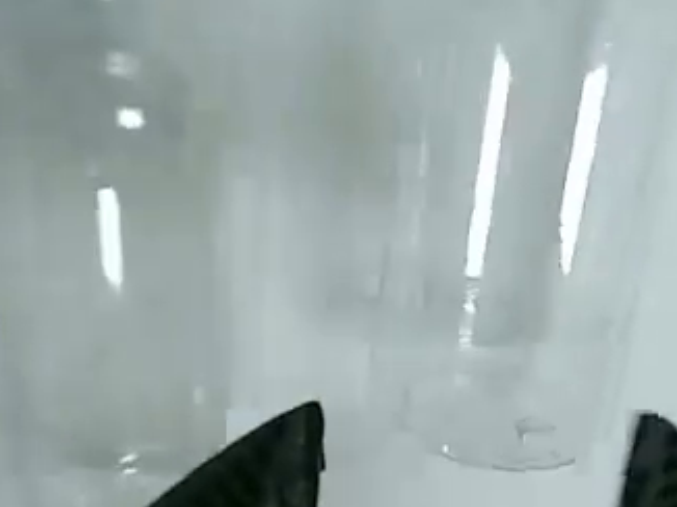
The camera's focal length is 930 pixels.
> whats closer to the camera the surface at (250, 470) or the surface at (11, 383)
surface at (250, 470)
> Kindly provide the distance between the surface at (11, 383) and the surface at (603, 269). Give it in inches.
5
> Does the gap between the lens and the surface at (67, 483) exceed 10 inches? Return a boolean.
false
> Please report the distance between the lens and the surface at (603, 269). Give it in inches.
7
> What's the depth of the surface at (356, 379) in this frame in inches?
7
